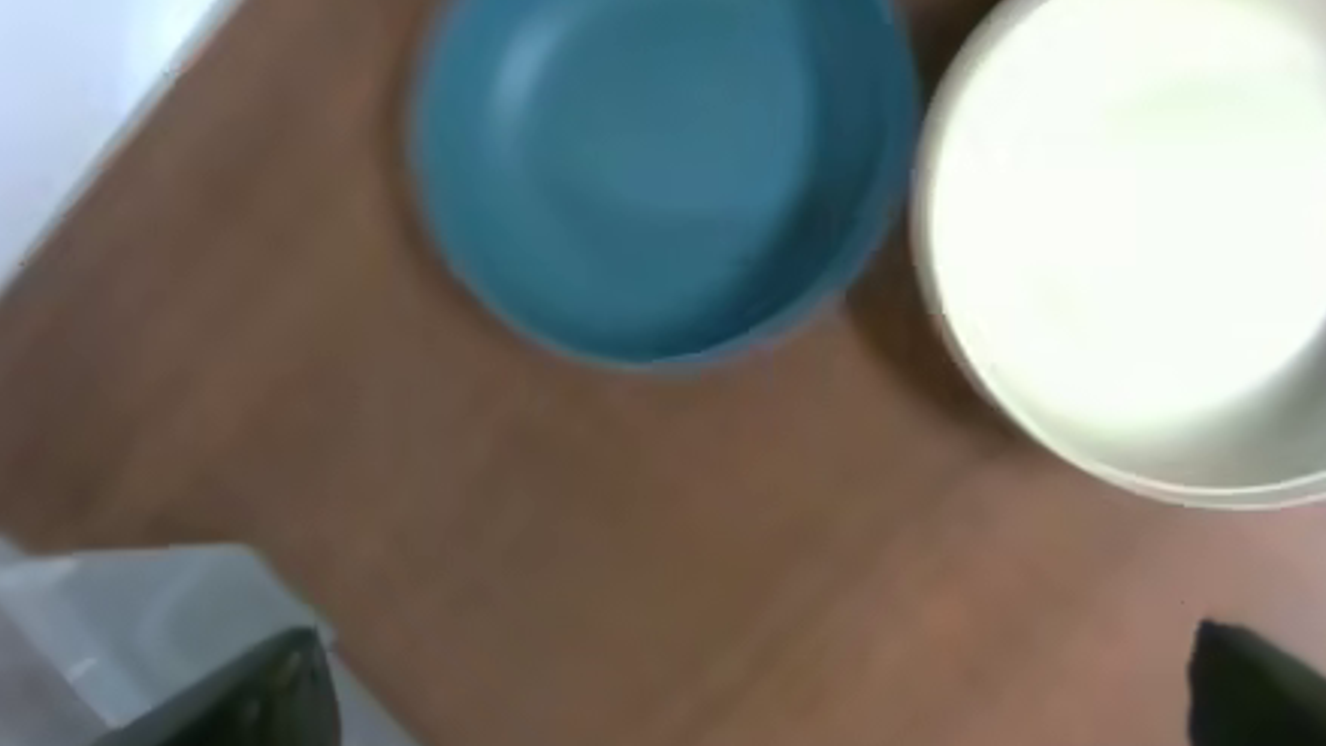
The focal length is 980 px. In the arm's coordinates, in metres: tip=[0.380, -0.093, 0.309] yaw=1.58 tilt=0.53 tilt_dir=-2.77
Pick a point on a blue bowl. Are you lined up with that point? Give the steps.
Blue bowl: at (666, 128)
Spot straight below the gripper: (902, 458)
Offset right in the picture ≈ -0.103 m
Offset up in the picture ≈ 0.144 m
Picture right, in the arm's axes = (cos(yaw), sin(yaw)) = (cos(1.58), sin(1.58)) = (-0.009, 1.000)
Picture up, in the arm's axes = (-sin(yaw), cos(yaw)) = (-1.000, -0.009)
Move = offset right × picture right + offset up × picture up = -0.103 × (-0.009, 1.000) + 0.144 × (-1.000, -0.009) = (-0.143, -0.104) m
New position = tip + move = (0.380, -0.093) + (-0.143, -0.104) = (0.237, -0.197) m
Distance to move = √((-0.143)² + (-0.104)²) = 0.177 m
Lined up (within 0.02 m)? 0.177 ≥ 0.02, so no
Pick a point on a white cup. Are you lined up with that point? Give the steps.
White cup: at (1227, 209)
Spot straight below the gripper: (902, 458)
Offset right in the picture ≈ 0.128 m
Offset up in the picture ≈ 0.100 m
Picture right, in the arm's axes = (cos(yaw), sin(yaw)) = (cos(1.58), sin(1.58)) = (-0.009, 1.000)
Picture up, in the arm's axes = (-sin(yaw), cos(yaw)) = (-1.000, -0.009)
Move = offset right × picture right + offset up × picture up = 0.128 × (-0.009, 1.000) + 0.100 × (-1.000, -0.009) = (-0.101, 0.127) m
New position = tip + move = (0.380, -0.093) + (-0.101, 0.127) = (0.279, 0.034) m
Distance to move = √((-0.101)² + 0.127²) = 0.162 m
Lined up (within 0.02 m)? 0.162 ≥ 0.02, so no
